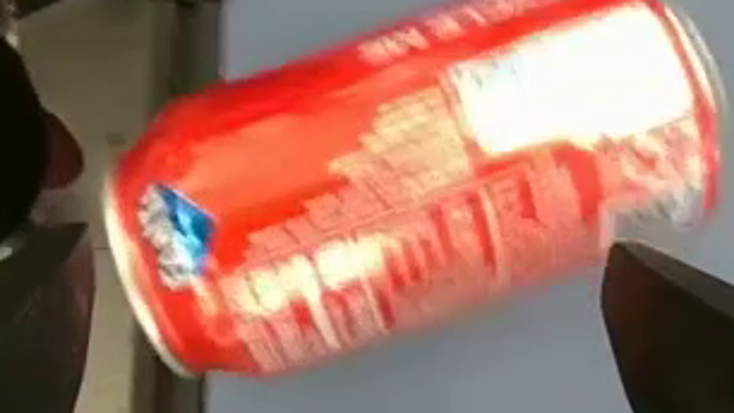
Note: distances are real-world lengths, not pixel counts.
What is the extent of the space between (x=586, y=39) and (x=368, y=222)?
0.053 m

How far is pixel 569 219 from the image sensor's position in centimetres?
14.9

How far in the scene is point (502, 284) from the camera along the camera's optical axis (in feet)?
0.505

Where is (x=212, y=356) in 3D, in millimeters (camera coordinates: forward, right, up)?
(149, -30, -28)

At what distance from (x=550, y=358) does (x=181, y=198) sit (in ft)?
0.373

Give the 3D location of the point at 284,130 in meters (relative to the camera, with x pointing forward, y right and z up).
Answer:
(0.144, -0.016, 0.014)

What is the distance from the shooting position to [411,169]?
143 mm

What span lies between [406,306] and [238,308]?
3.2 cm

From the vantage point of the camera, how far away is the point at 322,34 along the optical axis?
0.685ft

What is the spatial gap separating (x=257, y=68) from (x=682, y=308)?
14.0cm

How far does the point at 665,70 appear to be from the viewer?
0.478ft

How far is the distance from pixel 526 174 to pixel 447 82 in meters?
0.022

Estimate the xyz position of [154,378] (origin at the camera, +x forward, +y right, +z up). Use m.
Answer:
(0.212, -0.059, -0.047)

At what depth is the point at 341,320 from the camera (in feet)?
0.487

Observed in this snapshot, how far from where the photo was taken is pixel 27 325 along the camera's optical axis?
79 mm

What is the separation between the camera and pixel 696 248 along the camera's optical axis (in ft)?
0.703

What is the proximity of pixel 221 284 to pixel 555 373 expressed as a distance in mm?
105

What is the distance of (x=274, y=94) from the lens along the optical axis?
149 mm
